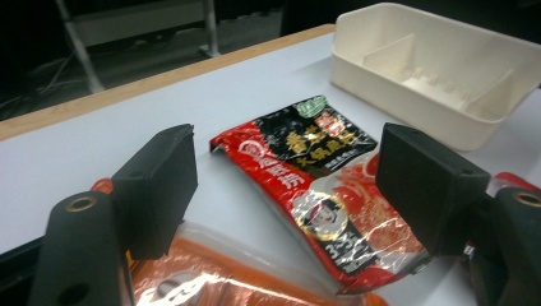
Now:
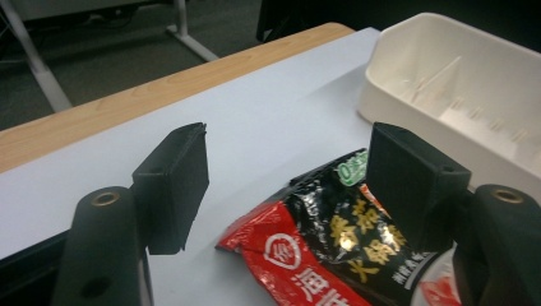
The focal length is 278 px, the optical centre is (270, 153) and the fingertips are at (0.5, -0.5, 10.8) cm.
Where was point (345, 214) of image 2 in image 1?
[299, 132]
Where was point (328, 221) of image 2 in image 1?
[286, 135]
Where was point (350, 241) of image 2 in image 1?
[300, 148]
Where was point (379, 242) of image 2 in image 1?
[321, 149]
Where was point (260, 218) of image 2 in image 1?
[237, 129]
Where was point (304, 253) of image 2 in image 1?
[267, 153]
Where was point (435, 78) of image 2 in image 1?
[384, 48]
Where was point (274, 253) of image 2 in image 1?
[245, 150]
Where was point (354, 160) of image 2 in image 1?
[311, 101]
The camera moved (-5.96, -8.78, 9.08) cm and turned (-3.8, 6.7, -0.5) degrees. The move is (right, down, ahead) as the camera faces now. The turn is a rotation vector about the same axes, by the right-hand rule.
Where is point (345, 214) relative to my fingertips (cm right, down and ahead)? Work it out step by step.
Match in image 1: (299, 132)
Lens distortion: small
With the camera's turn undone = (299, 132) rotated by (3.8, -6.7, 0.5) degrees = (267, 114)
Disparity in y = 114 - 214 = -100 px
Pixels from centre = 114 - 153 = -39 px
Depth = (focal length * move down - pixels from centre * move ahead) / disparity = (278 * (-8.78) - (-39) * 9.08) / (-100) = (-2440.84 - (-354.12)) / (-100) = -2086.72 / (-100) = 20.9 cm
Right of the camera = (x - centre x) * depth / focal length = (345 - 270) * 20.9 / 278 = 5.6 cm
Down from the camera = (y - centre y) * depth / focal length = (214 - 153) * 20.9 / 278 = 4.6 cm
From the fingertips = (right, down, depth) - fingertips = (5.6, 4.6, 20.9) - (0.5, -0.5, 10.8) = (5.1, 5.1, 10.1) cm
Between the fingers? no
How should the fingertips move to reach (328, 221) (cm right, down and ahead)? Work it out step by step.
Match in image 1: (286, 135)
Lens distortion: small
With the camera's turn undone = (286, 135) rotated by (3.8, -6.7, 0.5) degrees = (254, 116)
Disparity in y = 116 - 221 = -105 px
Pixels from centre = 116 - 153 = -37 px
Depth = (focal length * move down - pixels from centre * move ahead) / disparity = (278 * (-8.78) - (-37) * 9.08) / (-105) = (-2440.84 - (-335.96)) / (-105) = -2104.88 / (-105) = 20.0 cm
Right of the camera = (x - centre x) * depth / focal length = (328 - 270) * 20.0 / 278 = 4.2 cm
Down from the camera = (y - centre y) * depth / focal length = (221 - 153) * 20.0 / 278 = 4.9 cm
From the fingertips = (right, down, depth) - fingertips = (4.2, 4.9, 20.0) - (0.5, -0.5, 10.8) = (3.7, 5.4, 9.2) cm
Between the fingers? no
